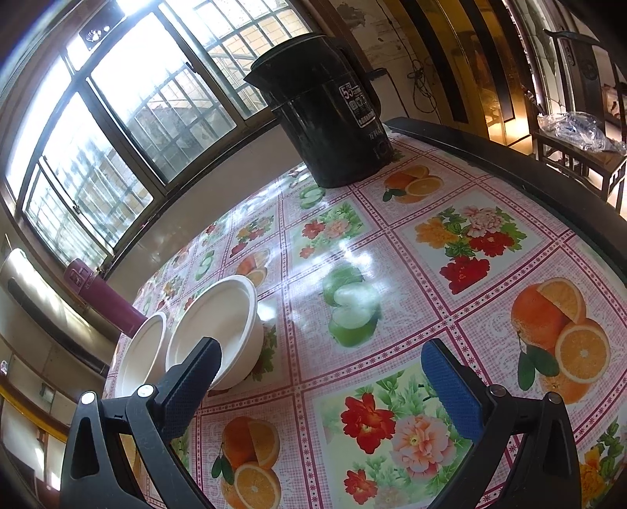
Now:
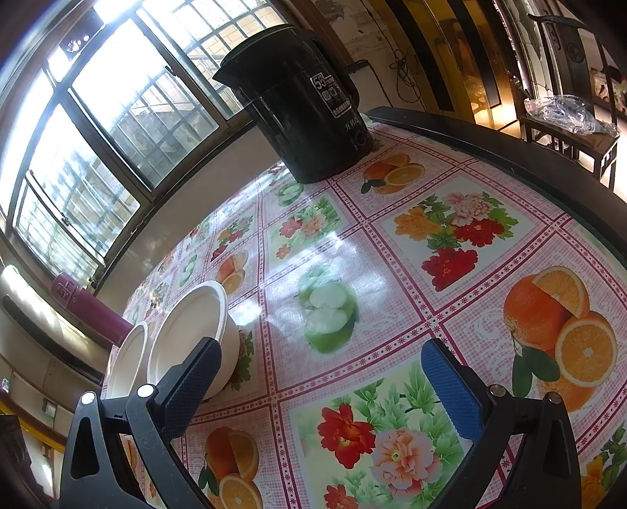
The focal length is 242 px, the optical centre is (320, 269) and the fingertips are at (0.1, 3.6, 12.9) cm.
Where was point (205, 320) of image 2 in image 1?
[229, 313]
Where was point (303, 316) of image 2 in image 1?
[328, 312]
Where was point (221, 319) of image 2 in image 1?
[251, 310]
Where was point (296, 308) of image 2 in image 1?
[320, 304]
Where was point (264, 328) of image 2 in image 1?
[288, 323]
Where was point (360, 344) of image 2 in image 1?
[383, 339]
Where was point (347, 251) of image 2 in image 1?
[370, 254]
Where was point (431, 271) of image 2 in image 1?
[448, 276]
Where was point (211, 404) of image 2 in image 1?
[230, 394]
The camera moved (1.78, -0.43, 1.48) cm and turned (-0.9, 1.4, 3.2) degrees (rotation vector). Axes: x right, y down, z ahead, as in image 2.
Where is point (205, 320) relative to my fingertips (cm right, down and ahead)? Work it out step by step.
In image 1: (229, 313)
Lens distortion: too large to triangulate
Depth by eye: about 23.5 cm
Right of the camera: about -12.3 cm
Down from the camera: about 5.5 cm
Offset = (right, down, depth) - fingertips = (-12.3, 5.5, 23.5) - (0.1, 3.6, 12.9) = (-12.4, 1.9, 10.6) cm
Between the fingers? no
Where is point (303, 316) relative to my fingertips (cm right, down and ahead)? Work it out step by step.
In image 1: (328, 312)
Lens distortion: small
Corrected for the turn = (328, 312) rotated by (0.9, -1.4, -3.2) degrees = (324, 308)
Disparity in x = 324 - 303 = 21 px
Pixels from centre = 324 - 320 = 4 px
Depth = (focal length * move right - pixels from centre * move ahead) / disparity = (242 * 1.78 - 4 * 1.48) / 21 = (430.76 - 5.92) / 21 = 424.84 / 21 = 20.2 cm
Right of the camera = (x - centre x) * depth / focal length = (303 - 320) * 20.2 / 242 = -1.4 cm
Down from the camera = (y - centre y) * depth / focal length = (316 - 269) * 20.2 / 242 = 3.9 cm
Offset = (right, down, depth) - fingertips = (-1.4, 3.9, 20.2) - (0.1, 3.6, 12.9) = (-1.5, 0.3, 7.3) cm
Between the fingers? no
